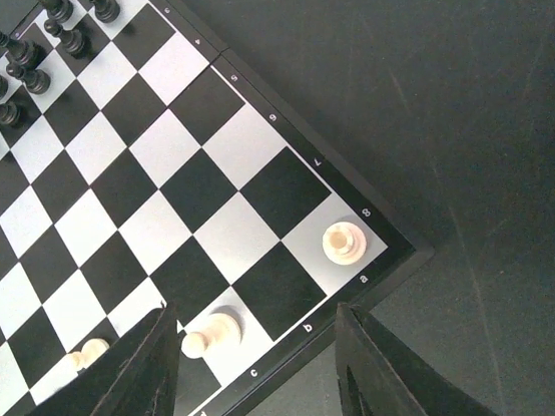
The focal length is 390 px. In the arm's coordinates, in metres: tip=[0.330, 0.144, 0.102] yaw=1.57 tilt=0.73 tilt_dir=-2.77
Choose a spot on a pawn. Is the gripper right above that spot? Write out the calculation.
Pawn: pixel (36, 79)
Spot straight below the gripper: (312, 305)
Gap right in the image ≈ -0.164 m
Gap up in the image ≈ 0.130 m
Image right, in the arm's axes = (cos(yaw), sin(yaw)) = (cos(1.57), sin(1.57)) = (0.001, 1.000)
Image up, in the arm's axes = (-sin(yaw), cos(yaw)) = (-1.000, 0.001)
Move = gap right × image right + gap up × image up = -0.164 × (0.001, 1.000) + 0.130 × (-1.000, 0.001) = (-0.130, -0.164) m
Goal = tip + move = (0.330, 0.144) + (-0.130, -0.164) = (0.200, -0.020) m
Distance to move = √((-0.130)² + (-0.164)²) = 0.209 m
Lined up (within 0.02 m)? 0.209 ≥ 0.02, so no
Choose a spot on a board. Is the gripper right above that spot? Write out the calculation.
Board: pixel (159, 179)
Spot straight below the gripper: (312, 305)
Gap right in the image ≈ -0.078 m
Gap up in the image ≈ 0.062 m
Image right, in the arm's axes = (cos(yaw), sin(yaw)) = (cos(1.57), sin(1.57)) = (0.001, 1.000)
Image up, in the arm's axes = (-sin(yaw), cos(yaw)) = (-1.000, 0.001)
Move = gap right × image right + gap up × image up = -0.078 × (0.001, 1.000) + 0.062 × (-1.000, 0.001) = (-0.062, -0.078) m
Goal = tip + move = (0.330, 0.144) + (-0.062, -0.078) = (0.268, 0.066) m
Distance to move = √((-0.062)² + (-0.078)²) = 0.100 m
Lined up (within 0.02 m)? 0.100 ≥ 0.02, so no
